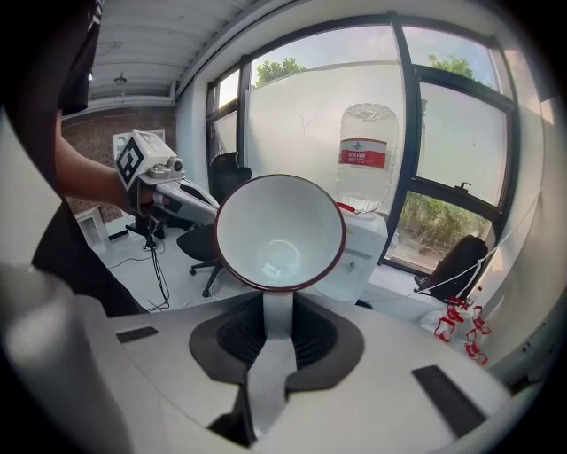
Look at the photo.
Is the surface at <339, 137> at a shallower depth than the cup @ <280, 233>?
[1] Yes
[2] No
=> 2
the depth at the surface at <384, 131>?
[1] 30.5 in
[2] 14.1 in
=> 2
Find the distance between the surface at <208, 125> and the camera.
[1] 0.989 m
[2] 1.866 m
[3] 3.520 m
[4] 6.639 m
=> 2
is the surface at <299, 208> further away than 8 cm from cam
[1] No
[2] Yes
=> 2
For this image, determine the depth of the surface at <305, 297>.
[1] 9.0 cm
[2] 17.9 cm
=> 1
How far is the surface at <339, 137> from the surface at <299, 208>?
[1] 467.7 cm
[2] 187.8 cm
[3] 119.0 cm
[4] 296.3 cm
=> 3
